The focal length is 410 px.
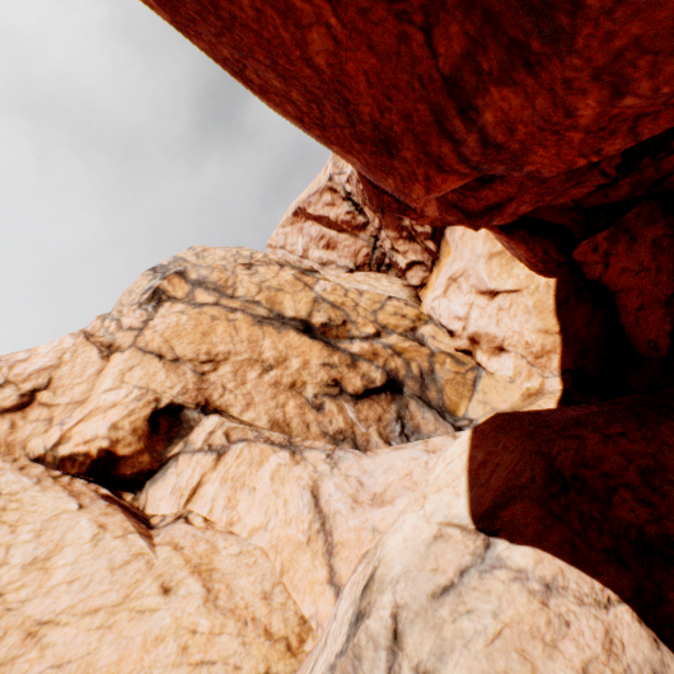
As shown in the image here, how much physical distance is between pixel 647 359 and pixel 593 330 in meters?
2.26

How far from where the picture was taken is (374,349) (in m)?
21.0

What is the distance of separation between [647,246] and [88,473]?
22668mm

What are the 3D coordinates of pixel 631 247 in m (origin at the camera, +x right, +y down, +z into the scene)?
(11.57, -3.54, 16.10)

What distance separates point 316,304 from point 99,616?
1587cm

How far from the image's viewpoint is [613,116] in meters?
2.23

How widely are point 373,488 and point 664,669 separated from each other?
301 inches

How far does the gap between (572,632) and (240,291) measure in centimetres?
1982

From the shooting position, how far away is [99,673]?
7.67 m

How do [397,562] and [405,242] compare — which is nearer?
[397,562]

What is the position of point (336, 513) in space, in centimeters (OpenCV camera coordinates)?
(-2, 445, 1037)

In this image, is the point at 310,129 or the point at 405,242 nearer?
the point at 310,129

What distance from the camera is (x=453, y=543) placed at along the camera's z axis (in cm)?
459

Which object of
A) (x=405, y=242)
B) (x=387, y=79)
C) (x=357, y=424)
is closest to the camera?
(x=387, y=79)

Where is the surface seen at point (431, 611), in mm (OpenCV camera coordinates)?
(963, 2790, 4207)

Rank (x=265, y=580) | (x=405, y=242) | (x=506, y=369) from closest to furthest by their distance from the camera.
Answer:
(x=265, y=580)
(x=506, y=369)
(x=405, y=242)

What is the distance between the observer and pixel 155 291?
810 inches

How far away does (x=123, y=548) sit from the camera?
33.7 feet

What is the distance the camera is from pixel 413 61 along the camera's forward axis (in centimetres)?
238

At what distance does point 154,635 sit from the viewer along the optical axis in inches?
328

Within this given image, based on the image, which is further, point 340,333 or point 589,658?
point 340,333

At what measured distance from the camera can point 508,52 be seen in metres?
2.08

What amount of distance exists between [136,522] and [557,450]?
12102 mm
